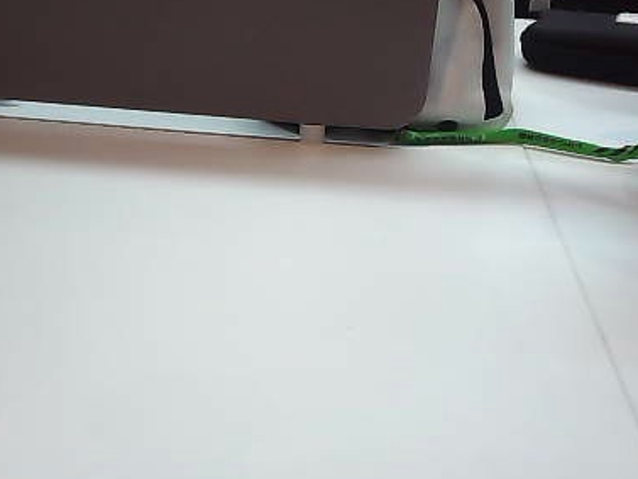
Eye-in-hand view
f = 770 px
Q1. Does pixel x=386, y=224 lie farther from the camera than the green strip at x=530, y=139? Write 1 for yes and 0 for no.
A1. 0

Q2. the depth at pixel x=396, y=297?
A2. 18.8 inches

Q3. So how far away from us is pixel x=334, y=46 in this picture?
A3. 26.5 inches

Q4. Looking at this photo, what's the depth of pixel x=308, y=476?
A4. 13.2 inches

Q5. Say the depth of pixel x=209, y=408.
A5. 14.6 inches

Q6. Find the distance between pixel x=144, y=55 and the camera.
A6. 27.2 inches

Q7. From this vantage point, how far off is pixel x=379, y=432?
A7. 14.3 inches

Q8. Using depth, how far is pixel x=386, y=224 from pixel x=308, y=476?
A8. 10.5 inches

